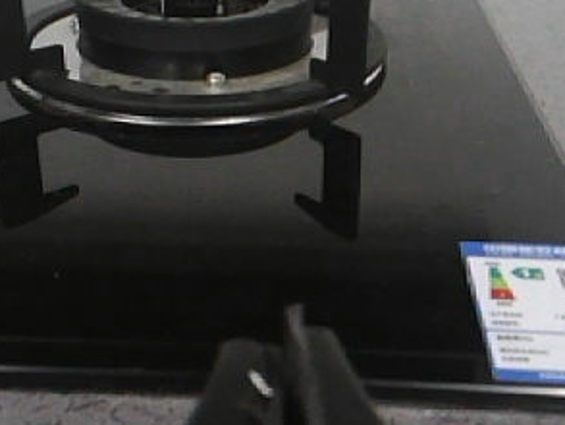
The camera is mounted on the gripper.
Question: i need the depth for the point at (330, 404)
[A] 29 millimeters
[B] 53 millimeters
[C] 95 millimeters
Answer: C

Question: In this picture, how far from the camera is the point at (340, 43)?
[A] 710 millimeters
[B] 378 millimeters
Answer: B

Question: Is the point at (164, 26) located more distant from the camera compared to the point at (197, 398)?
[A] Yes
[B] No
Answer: A

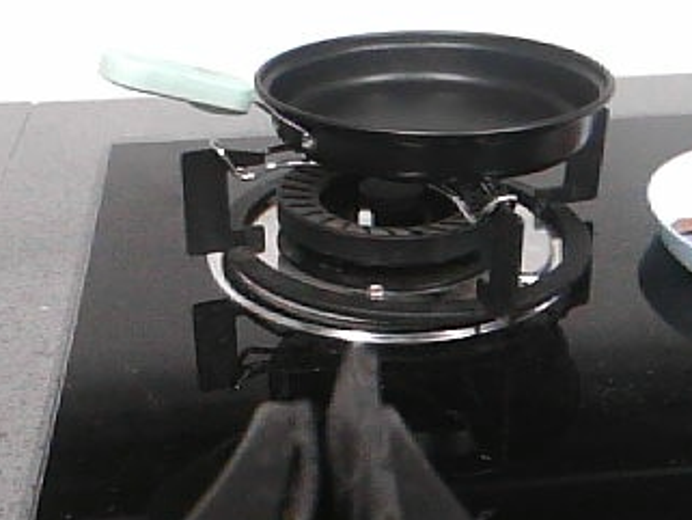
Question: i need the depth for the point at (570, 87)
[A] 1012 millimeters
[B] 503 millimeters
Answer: B

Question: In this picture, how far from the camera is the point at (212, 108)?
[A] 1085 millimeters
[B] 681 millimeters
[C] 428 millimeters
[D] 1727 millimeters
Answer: C

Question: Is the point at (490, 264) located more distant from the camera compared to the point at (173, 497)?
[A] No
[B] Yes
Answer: B

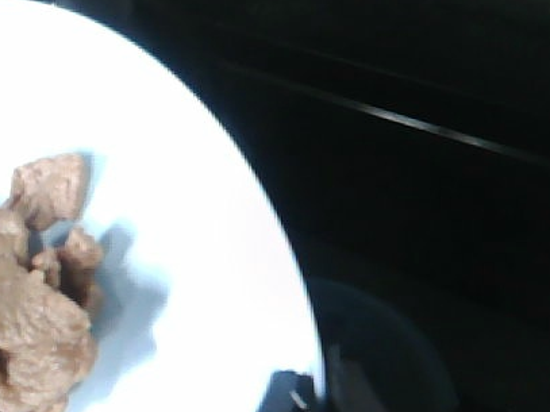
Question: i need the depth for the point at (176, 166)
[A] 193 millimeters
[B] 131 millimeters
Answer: B

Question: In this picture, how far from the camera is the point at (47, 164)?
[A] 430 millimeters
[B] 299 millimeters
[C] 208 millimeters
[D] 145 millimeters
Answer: D

